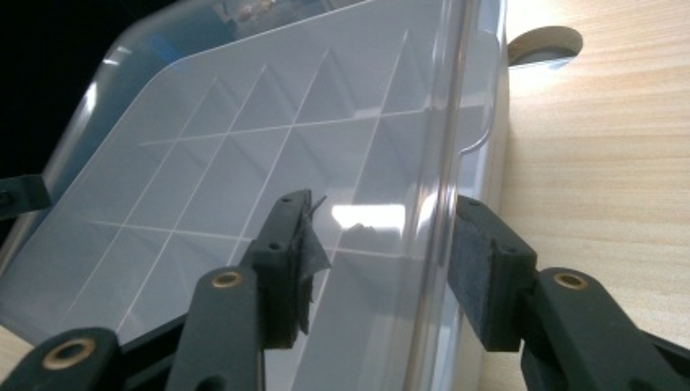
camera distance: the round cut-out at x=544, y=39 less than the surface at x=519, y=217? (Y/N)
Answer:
N
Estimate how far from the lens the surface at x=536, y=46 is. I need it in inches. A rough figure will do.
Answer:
Close to 11 inches.
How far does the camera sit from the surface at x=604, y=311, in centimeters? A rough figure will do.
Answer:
6 centimeters from the camera.
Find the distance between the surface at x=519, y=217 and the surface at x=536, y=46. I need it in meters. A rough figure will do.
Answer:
My estimate is 0.17 meters.
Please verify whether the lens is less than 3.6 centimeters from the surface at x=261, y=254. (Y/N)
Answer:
N
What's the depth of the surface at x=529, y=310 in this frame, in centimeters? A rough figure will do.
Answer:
I'd estimate 7 centimeters.
